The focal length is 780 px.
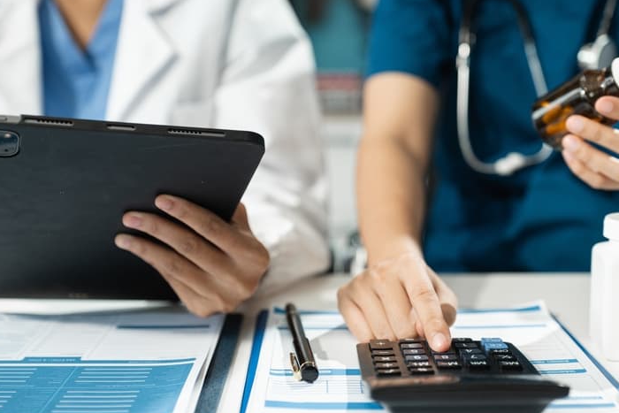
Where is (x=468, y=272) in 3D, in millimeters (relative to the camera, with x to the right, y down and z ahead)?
(216, 90, 1066)

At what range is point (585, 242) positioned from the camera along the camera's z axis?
39.9 inches

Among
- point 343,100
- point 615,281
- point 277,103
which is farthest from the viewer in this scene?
point 343,100

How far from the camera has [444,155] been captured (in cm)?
113

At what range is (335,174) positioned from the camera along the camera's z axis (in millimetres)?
2400

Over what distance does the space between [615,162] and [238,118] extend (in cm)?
50

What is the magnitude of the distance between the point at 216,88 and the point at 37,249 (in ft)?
1.57

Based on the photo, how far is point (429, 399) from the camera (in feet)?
1.60

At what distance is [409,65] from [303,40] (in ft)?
0.53

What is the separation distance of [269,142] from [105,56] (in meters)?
0.28

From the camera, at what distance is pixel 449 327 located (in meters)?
0.68

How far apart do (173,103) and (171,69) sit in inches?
2.0

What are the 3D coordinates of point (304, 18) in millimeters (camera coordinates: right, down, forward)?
(-18, -683, 2819)

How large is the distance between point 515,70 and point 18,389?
761 mm

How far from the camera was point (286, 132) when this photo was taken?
1039mm

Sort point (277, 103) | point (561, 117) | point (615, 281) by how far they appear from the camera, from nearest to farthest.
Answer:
1. point (615, 281)
2. point (561, 117)
3. point (277, 103)

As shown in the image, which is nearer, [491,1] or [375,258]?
[375,258]

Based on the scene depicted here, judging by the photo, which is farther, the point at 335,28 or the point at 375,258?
the point at 335,28

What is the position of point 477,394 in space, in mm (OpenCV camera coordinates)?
(103, 116, 487)

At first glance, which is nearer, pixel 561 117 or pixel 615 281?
pixel 615 281

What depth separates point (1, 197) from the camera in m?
0.66

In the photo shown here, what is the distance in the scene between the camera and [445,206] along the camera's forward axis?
1.12 meters

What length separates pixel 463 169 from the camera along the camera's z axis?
111cm
